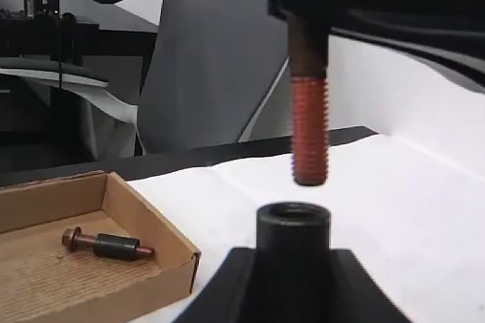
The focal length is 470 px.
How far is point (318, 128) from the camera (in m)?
0.111
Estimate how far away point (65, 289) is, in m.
0.357
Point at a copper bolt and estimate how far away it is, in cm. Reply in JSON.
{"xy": [307, 40], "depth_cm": 10.3}
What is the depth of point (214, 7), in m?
1.035
